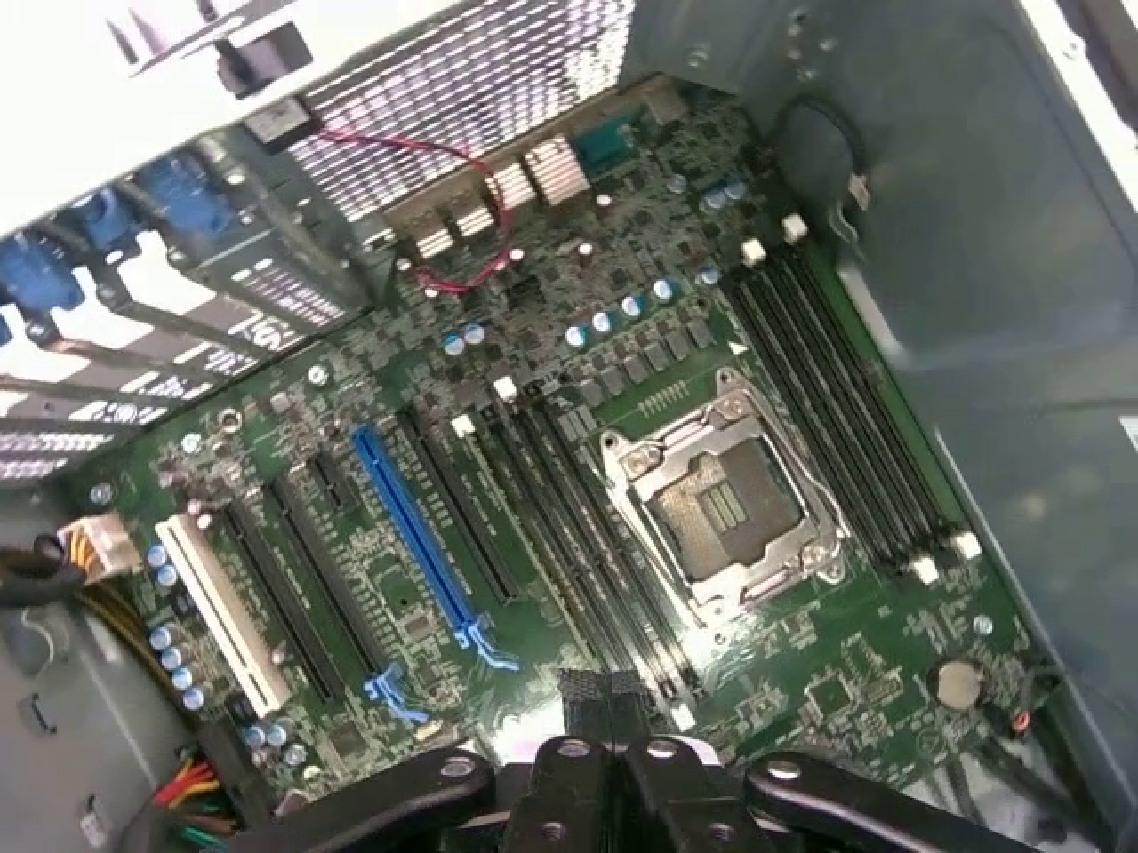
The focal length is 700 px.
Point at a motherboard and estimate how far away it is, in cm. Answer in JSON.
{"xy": [637, 457], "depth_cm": 29.1}
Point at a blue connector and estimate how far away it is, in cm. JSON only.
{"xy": [381, 688], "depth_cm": 27.4}
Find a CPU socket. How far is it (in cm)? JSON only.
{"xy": [733, 516], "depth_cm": 29.6}
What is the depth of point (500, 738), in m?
0.290
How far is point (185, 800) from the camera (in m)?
0.250
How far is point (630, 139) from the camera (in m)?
0.296
